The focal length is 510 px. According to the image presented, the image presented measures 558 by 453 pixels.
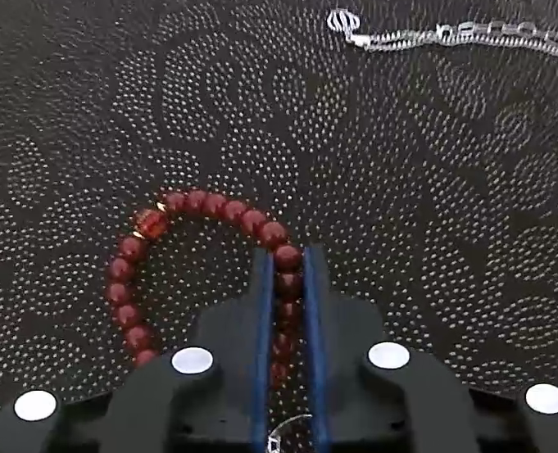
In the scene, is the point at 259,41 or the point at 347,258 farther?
the point at 259,41

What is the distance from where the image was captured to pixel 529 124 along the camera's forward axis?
170mm

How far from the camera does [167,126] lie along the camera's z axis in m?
0.172

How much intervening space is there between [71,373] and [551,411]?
12.9 cm

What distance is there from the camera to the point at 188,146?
169 millimetres

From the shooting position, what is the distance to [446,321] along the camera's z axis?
0.146 metres

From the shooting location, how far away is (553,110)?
17.2 centimetres

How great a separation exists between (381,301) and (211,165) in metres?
0.070

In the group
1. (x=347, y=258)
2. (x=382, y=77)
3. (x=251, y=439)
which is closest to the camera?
(x=251, y=439)

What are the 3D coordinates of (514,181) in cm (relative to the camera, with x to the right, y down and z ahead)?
(8.2, -1.3, 16.2)

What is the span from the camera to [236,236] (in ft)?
0.512

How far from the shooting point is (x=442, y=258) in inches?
6.03

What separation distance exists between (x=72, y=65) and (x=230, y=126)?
7.3 cm

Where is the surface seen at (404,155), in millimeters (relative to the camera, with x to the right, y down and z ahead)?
(43, -23, 166)

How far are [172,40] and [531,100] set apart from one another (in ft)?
0.474

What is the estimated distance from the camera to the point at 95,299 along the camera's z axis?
15.0 centimetres

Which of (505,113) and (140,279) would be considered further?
(505,113)
